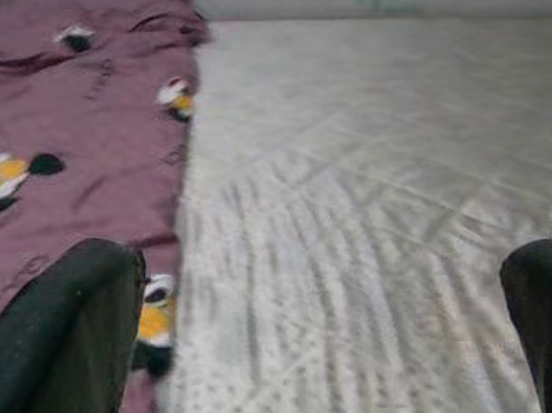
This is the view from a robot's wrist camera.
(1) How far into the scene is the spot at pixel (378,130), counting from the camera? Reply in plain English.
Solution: The spot at pixel (378,130) is at a depth of 35.3 inches.
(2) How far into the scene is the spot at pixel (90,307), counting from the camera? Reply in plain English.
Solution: The spot at pixel (90,307) is at a depth of 3.0 inches.
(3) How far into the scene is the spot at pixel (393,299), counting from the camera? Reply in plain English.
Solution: The spot at pixel (393,299) is at a depth of 23.3 inches.
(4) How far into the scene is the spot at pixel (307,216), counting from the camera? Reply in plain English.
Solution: The spot at pixel (307,216) is at a depth of 27.9 inches.
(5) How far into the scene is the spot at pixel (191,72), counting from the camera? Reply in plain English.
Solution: The spot at pixel (191,72) is at a depth of 40.8 inches.
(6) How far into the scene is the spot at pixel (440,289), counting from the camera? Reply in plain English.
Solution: The spot at pixel (440,289) is at a depth of 23.7 inches.
